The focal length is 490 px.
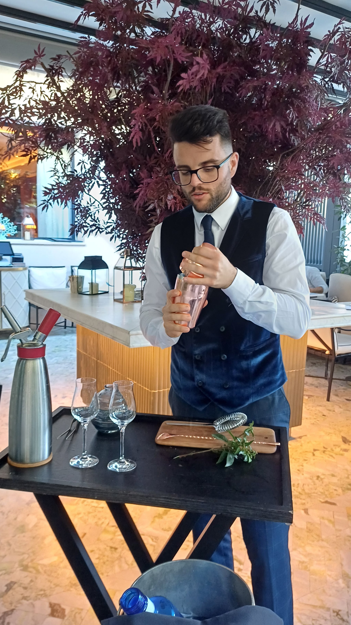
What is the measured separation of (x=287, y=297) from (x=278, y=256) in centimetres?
12

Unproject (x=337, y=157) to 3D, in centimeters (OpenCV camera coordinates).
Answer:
(78, -74, 237)

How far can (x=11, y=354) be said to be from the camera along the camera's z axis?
18.3 feet

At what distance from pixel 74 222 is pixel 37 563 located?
5.90ft

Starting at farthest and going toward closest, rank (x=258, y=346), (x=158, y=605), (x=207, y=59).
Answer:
(x=207, y=59), (x=258, y=346), (x=158, y=605)

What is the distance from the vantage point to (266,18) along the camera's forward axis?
3.67 metres

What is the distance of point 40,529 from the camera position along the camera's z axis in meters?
2.39

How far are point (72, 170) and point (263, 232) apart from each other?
1638 millimetres

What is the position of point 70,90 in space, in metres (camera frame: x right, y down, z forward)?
(-0.50, -1.05, 2.34)

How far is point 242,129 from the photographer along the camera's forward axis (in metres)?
2.33

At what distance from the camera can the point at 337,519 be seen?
254 cm

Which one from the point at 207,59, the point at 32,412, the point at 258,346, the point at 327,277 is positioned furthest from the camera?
the point at 327,277

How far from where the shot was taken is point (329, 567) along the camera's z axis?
2.18m

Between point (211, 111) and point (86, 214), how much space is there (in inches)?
62.4

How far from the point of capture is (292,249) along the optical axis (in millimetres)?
1442

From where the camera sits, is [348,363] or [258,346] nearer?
[258,346]

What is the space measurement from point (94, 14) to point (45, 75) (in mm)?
3934

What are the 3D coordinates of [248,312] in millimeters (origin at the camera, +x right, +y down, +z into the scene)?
(196, 0, 1329)

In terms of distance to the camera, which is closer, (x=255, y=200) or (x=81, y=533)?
(x=255, y=200)

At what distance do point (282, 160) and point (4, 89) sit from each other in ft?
4.52

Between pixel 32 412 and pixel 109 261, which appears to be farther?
pixel 109 261

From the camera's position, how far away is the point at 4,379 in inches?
187

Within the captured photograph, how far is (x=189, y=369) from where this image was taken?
1.54 m
